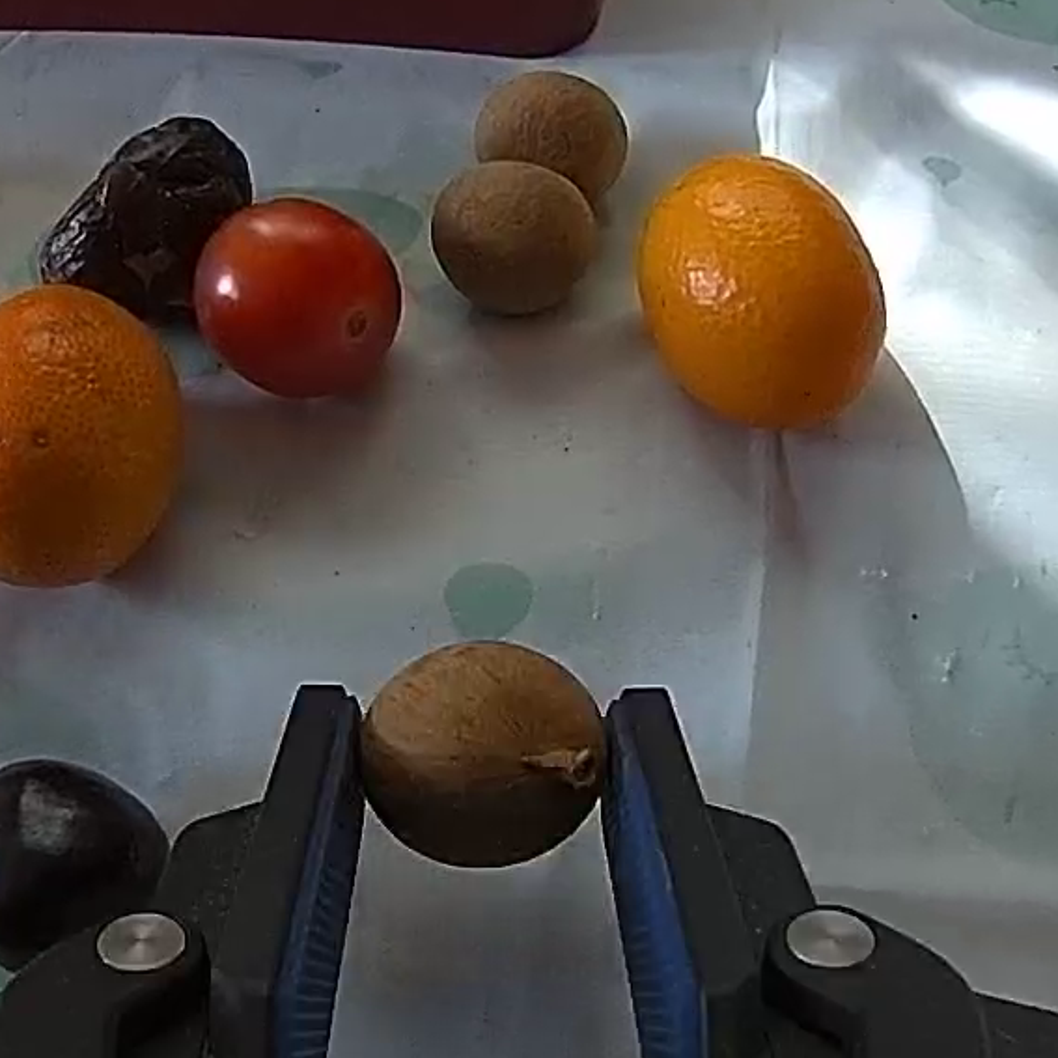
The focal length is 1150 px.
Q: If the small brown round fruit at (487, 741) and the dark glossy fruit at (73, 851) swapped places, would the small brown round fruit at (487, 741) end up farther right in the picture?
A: no
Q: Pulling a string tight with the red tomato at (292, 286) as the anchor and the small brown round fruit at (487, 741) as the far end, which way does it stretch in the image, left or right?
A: right
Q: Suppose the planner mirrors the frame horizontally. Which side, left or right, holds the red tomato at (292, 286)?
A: right
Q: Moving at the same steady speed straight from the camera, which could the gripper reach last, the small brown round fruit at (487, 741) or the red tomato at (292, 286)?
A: the red tomato
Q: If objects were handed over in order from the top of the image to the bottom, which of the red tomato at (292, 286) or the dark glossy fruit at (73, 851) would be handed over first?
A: the red tomato
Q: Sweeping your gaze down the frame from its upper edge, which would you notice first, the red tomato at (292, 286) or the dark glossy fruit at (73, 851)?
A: the red tomato
